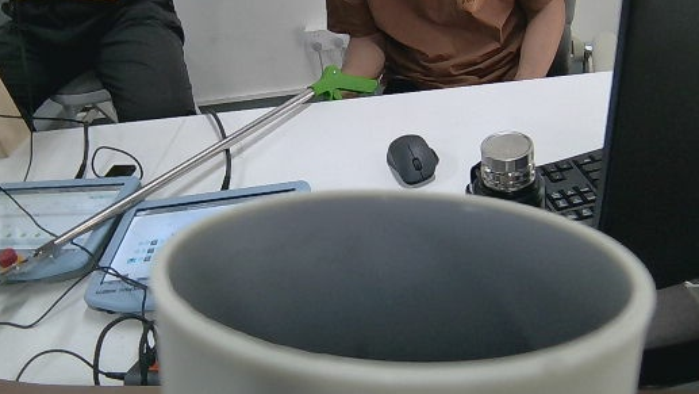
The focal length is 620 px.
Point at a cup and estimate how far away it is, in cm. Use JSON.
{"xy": [369, 349], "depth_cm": 14.3}
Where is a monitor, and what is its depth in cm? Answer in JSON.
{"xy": [676, 194], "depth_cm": 47.0}
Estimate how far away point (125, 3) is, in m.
1.53
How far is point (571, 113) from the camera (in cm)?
100.3
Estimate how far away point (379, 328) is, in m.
0.14
